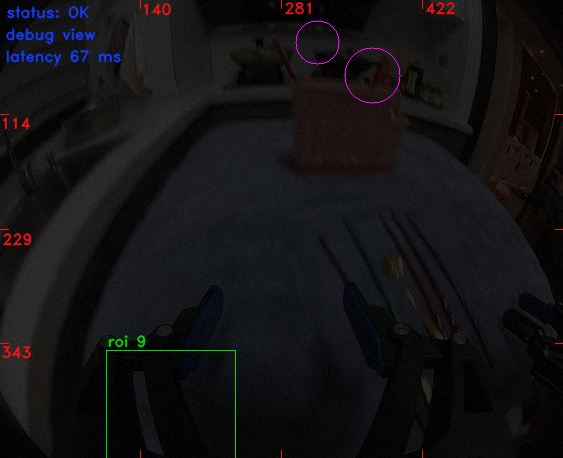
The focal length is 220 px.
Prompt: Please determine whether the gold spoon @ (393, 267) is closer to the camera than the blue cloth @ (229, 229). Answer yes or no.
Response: yes

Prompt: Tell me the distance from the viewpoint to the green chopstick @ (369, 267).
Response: approx. 0.206 meters

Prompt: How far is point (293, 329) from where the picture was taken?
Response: approx. 0.165 meters

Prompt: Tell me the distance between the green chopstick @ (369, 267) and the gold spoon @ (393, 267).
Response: approx. 0.026 meters

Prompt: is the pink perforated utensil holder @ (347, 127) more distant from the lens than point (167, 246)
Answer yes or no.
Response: yes

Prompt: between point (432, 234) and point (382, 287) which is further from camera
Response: point (432, 234)

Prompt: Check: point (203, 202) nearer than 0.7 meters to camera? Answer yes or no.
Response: yes

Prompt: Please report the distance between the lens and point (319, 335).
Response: approx. 0.161 meters

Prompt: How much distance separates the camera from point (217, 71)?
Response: approx. 1.059 meters

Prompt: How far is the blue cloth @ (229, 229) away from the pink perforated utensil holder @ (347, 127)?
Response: approx. 0.210 meters

